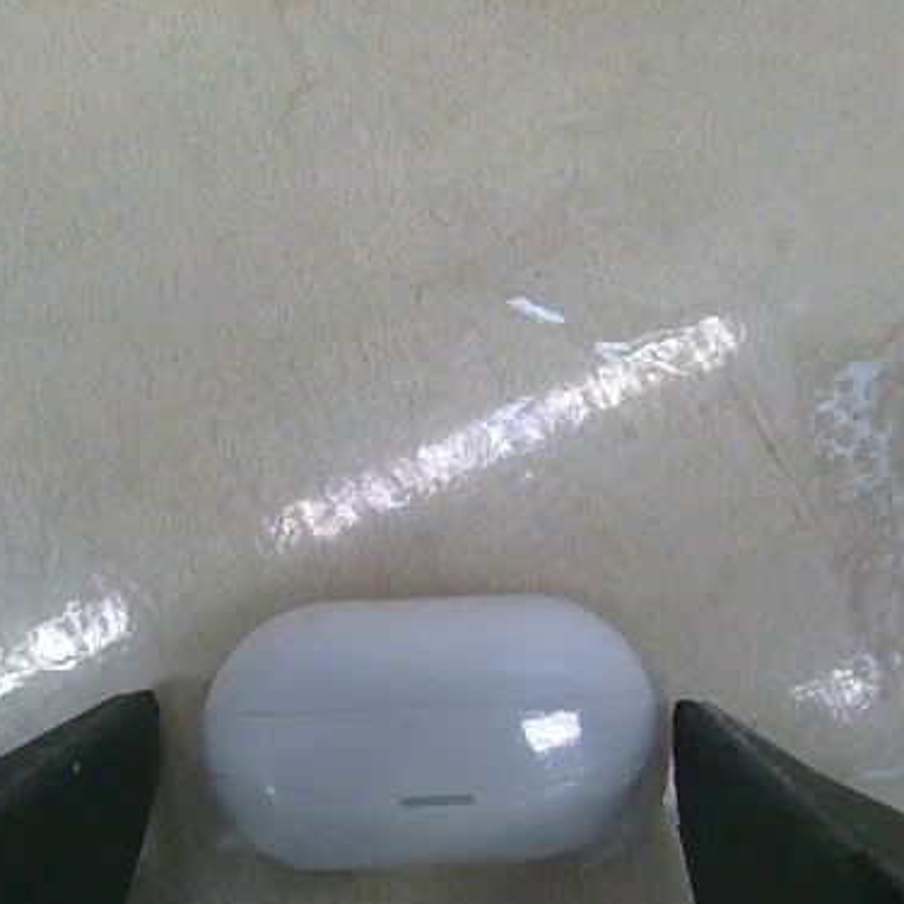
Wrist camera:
Please report the distance between the lens and the white charging case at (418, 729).
Approximately 13.1 centimetres.
Estimate how far the white charging case sits to the left or right of the gripper tips.
0.2 centimetres right.
